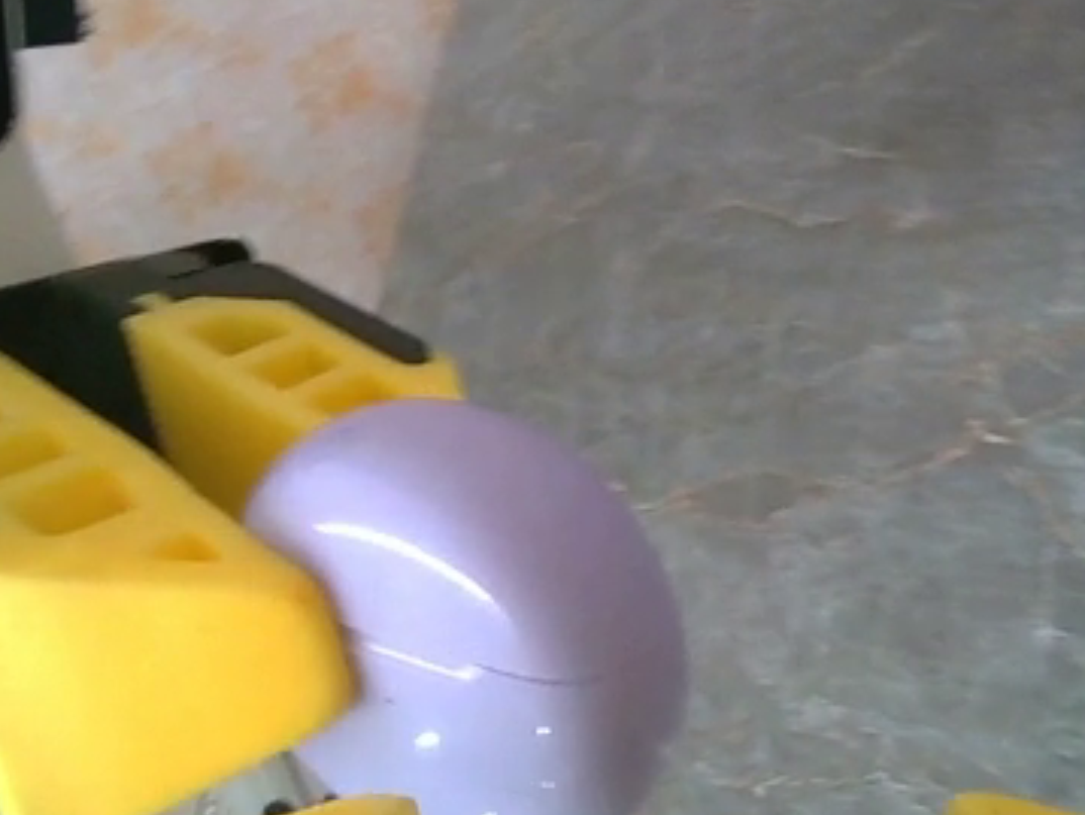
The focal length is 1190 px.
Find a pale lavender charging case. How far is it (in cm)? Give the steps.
Position in the image: (498, 592)
Edge pixels: (352, 658), (671, 588)
Span in the image = √((671 − 352)² + (658 − 588)²) = 327 px
Physical span ≈ 3.0 cm
Distance from the camera = focal length × physical span / span in the image = 1190 × 3.0 / 327 = 10.9 cm
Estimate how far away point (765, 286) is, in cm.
37.5
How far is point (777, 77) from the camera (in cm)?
39.0
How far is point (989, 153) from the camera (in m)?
0.31
